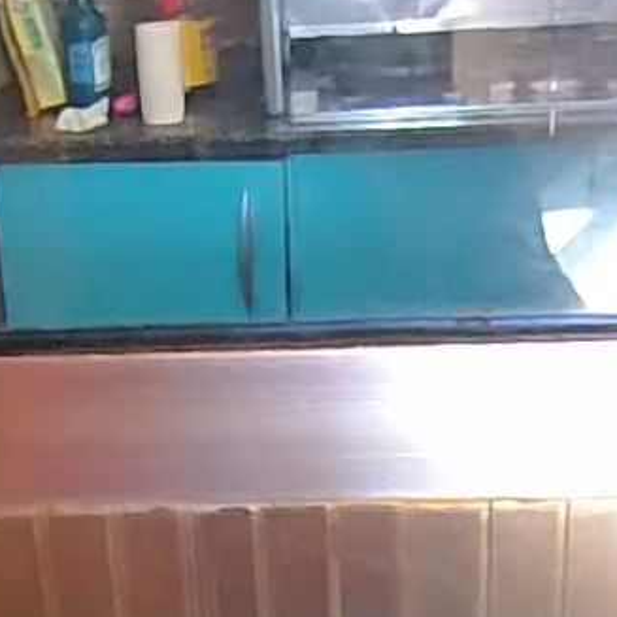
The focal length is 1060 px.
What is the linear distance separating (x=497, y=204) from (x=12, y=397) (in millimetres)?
745

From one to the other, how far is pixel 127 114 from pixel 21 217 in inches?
8.98

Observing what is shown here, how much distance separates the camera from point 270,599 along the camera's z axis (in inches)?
16.84

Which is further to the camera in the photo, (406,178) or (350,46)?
(350,46)

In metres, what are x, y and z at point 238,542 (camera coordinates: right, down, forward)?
(-0.027, 0.091, 0.416)

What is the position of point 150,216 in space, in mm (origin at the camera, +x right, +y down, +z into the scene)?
(-216, -126, 1431)

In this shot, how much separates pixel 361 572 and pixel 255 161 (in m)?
1.025

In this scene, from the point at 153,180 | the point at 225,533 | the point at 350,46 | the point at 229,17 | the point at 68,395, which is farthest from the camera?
the point at 229,17

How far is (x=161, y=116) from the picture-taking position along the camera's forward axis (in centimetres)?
149.9

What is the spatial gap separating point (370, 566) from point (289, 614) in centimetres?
4.0

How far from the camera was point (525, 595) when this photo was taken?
423 millimetres

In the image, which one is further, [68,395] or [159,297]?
[159,297]

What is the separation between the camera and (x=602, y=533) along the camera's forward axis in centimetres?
41.5

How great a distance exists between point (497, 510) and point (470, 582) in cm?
3.2

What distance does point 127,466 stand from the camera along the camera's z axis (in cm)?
101.6

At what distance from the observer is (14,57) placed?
151.2 centimetres

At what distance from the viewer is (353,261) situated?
1.452m

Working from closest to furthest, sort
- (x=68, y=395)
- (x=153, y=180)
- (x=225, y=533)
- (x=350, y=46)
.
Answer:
(x=225, y=533)
(x=68, y=395)
(x=153, y=180)
(x=350, y=46)

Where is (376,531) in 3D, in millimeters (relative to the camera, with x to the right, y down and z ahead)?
(26, 86, 416)

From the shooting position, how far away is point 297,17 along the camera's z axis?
1768 mm

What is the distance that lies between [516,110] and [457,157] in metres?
0.096

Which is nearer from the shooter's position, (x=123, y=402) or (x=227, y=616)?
(x=227, y=616)

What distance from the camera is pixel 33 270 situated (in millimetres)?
1469
